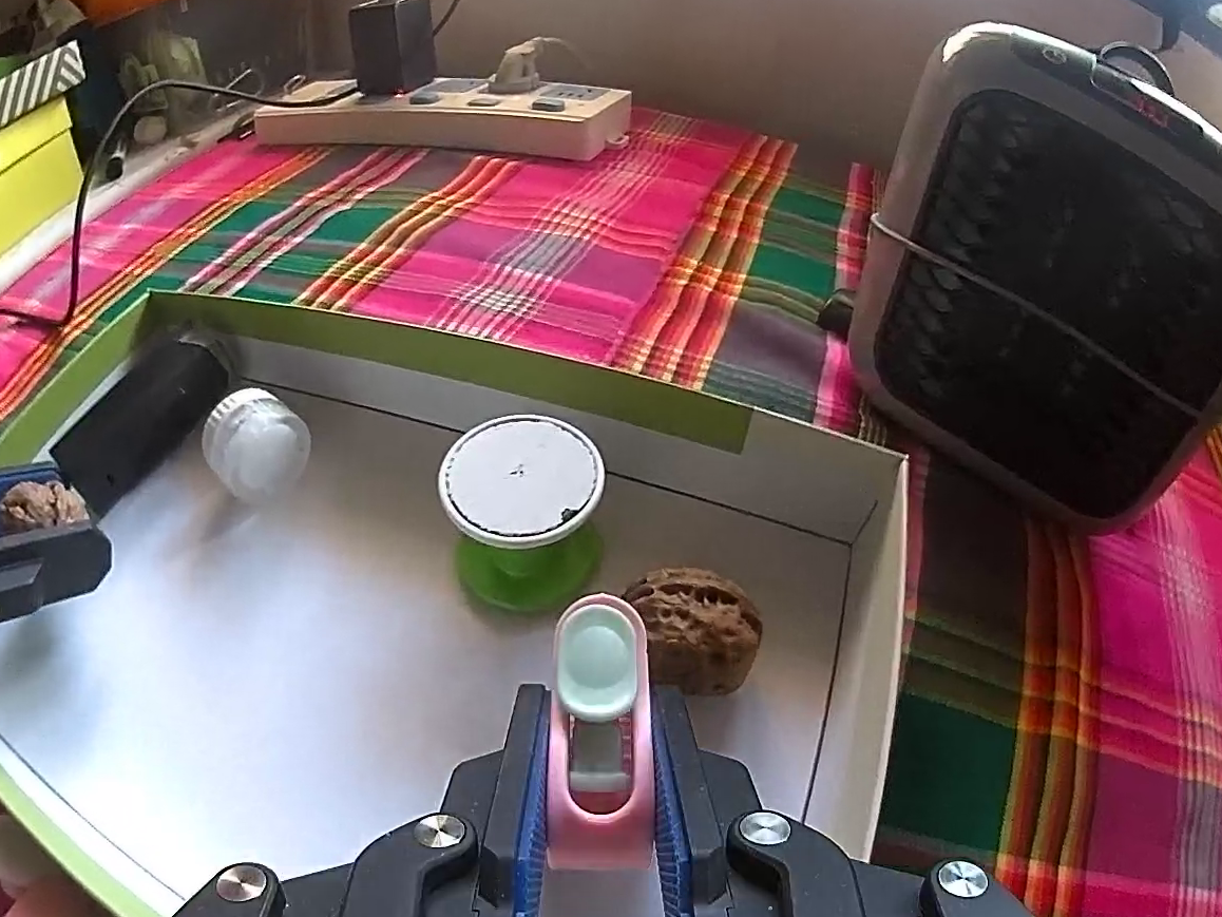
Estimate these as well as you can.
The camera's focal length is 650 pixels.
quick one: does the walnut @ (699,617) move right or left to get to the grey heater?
Right
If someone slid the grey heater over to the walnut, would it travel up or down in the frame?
Down
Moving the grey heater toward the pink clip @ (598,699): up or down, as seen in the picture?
Down
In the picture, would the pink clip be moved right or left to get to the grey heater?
Right
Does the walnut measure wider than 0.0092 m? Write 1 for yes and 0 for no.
1
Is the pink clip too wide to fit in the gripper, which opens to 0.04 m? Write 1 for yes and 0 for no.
0
